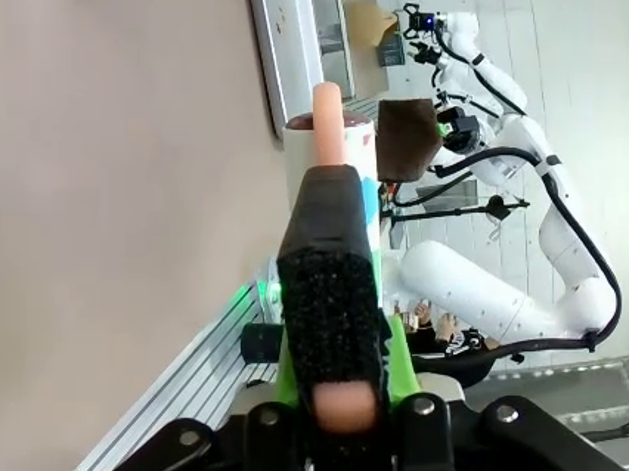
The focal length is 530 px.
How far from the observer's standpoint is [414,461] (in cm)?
8.8

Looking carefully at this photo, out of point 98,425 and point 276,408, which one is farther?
point 98,425

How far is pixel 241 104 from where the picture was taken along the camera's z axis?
0.704m

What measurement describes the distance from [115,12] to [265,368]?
750 millimetres

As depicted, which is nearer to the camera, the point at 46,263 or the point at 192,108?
the point at 46,263

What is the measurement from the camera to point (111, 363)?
0.408m

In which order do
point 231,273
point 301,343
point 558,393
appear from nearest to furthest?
point 301,343 → point 231,273 → point 558,393

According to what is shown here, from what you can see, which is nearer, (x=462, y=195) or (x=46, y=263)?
(x=46, y=263)

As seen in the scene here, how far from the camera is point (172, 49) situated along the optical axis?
20.87 inches

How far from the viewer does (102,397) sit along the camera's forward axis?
39.3 centimetres

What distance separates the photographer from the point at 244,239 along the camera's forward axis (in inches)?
27.15

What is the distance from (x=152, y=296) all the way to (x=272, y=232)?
1.097ft

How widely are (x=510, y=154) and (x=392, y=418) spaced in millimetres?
1038

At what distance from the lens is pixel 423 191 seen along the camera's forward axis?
9.800ft

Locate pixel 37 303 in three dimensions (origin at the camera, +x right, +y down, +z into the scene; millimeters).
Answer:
(-192, 48, 335)

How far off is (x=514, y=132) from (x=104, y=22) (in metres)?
0.890

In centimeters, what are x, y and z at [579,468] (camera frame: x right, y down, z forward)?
(4.6, 4.1, 8.0)

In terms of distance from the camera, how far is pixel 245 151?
71.5cm

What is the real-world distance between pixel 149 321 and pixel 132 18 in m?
0.286

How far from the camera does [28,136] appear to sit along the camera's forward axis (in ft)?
1.097

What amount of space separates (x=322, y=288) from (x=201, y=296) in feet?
1.615

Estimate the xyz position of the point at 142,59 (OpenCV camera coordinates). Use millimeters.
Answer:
(-167, -168, 478)

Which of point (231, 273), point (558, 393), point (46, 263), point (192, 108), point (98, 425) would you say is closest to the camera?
point (46, 263)
